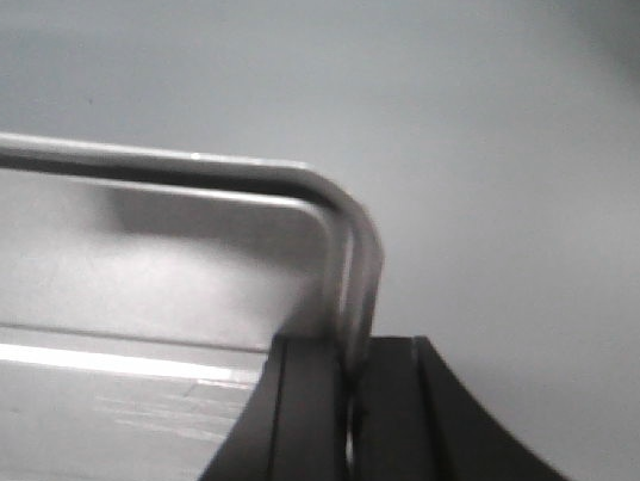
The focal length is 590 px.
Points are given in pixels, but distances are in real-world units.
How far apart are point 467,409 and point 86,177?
0.276 ft

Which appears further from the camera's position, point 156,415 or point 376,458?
point 156,415

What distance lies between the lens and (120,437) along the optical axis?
0.161 metres

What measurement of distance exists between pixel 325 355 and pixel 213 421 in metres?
0.069

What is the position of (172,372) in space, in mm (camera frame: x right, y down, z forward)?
(-34, 31, 140)

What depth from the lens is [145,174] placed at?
0.118 meters

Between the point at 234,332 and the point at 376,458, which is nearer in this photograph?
the point at 376,458

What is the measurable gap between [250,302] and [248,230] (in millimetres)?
15

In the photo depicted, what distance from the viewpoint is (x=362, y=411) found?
0.308ft

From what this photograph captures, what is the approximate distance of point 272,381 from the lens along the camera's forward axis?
0.330 feet

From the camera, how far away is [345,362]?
11.1 centimetres

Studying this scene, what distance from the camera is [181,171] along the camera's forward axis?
118 mm

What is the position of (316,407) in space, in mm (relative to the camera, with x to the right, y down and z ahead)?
(0, 25, 91)

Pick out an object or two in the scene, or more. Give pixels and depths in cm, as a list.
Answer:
- silver tray [142,273]: 12.2 cm

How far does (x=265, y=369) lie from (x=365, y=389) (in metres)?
0.018

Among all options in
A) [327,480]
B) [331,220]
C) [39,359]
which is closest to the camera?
[327,480]

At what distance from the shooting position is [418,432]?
0.087 m

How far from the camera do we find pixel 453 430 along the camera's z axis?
0.081m
